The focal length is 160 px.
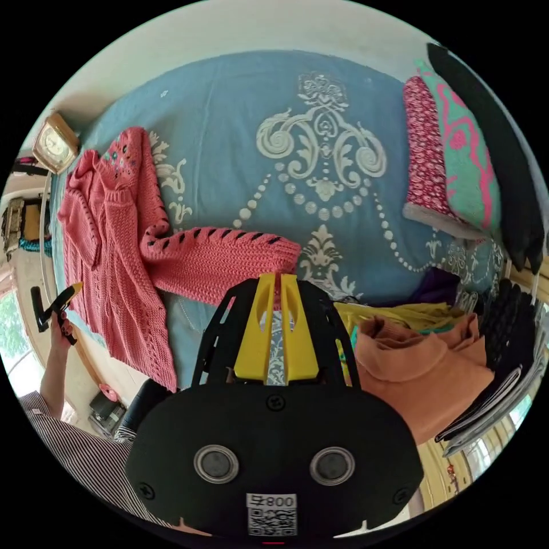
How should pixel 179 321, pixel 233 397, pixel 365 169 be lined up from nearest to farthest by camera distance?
pixel 233 397
pixel 365 169
pixel 179 321

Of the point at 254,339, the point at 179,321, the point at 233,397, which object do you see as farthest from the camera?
the point at 179,321

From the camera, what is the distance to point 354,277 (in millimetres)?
244

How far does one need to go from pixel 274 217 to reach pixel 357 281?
6.59 inches

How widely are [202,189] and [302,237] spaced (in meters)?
0.179

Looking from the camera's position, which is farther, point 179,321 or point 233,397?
point 179,321

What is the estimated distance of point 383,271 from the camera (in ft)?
0.792

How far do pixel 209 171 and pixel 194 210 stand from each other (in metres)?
0.070

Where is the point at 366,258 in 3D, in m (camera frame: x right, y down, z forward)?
(0.146, -0.032, 0.237)

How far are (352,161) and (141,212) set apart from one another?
1.235 feet

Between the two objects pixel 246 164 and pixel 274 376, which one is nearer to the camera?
pixel 246 164

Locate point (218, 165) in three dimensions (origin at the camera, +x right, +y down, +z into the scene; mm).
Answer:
(-93, -179, 208)

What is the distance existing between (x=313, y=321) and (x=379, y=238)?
0.749 ft

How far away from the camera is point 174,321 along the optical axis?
0.280 meters

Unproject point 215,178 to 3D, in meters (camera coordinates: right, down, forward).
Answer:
(-0.098, -0.159, 0.214)

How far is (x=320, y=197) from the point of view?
0.217 metres

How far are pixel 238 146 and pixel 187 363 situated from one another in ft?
1.447

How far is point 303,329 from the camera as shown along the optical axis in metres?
0.077

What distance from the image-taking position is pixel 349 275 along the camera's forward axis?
24.4 centimetres

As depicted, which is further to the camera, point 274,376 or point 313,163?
point 274,376

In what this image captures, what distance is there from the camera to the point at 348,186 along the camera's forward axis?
0.688 feet

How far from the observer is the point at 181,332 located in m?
0.286

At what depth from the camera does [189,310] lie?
0.892ft
